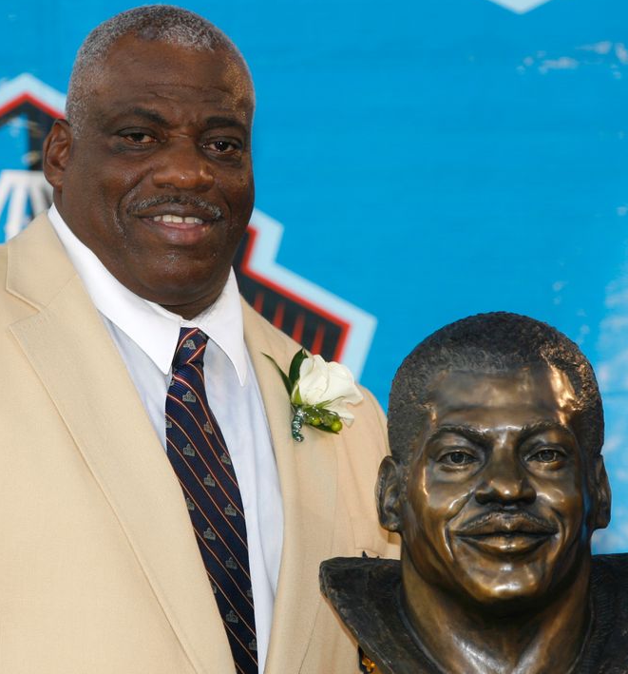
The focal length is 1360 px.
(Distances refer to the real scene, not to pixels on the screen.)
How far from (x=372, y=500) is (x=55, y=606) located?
872 millimetres

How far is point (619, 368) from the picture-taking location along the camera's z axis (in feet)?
12.3

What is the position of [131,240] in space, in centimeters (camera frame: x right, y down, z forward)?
(-39, -21, 290)

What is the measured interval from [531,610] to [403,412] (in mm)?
400

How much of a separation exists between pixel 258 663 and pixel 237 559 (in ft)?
0.72

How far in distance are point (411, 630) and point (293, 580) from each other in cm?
40

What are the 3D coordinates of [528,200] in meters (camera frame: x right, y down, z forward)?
(0.59, -0.38, 3.78)

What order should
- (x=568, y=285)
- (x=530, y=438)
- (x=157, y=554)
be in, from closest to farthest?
1. (x=530, y=438)
2. (x=157, y=554)
3. (x=568, y=285)

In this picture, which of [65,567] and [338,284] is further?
[338,284]

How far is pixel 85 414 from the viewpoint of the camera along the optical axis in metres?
2.69

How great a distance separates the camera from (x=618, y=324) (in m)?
3.74

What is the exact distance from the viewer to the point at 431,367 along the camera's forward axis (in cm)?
234

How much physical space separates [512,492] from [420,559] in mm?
272

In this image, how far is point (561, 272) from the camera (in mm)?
3749

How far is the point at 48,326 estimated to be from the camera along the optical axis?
2794 mm

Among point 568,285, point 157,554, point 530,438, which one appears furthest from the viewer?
point 568,285

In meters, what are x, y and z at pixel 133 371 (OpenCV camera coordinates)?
(-0.38, 0.07, 2.90)

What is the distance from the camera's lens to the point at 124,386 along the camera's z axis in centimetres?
275

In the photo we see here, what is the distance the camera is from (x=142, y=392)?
9.44 ft

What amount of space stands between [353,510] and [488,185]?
1148 millimetres

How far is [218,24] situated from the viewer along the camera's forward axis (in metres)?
3.79

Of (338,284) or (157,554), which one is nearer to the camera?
(157,554)

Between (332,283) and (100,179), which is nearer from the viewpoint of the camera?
(100,179)
